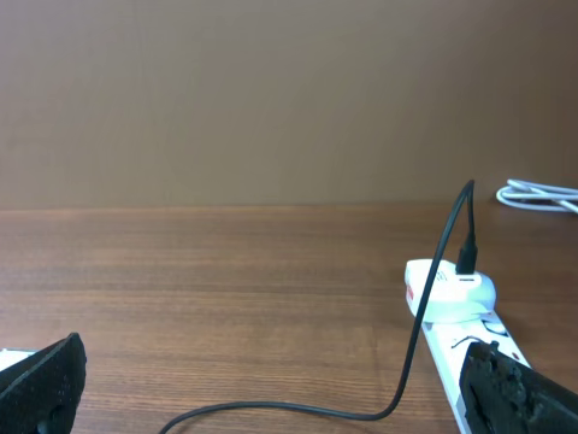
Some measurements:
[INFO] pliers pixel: no pliers visible
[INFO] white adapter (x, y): x=453, y=289
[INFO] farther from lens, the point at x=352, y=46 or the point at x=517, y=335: point at x=352, y=46
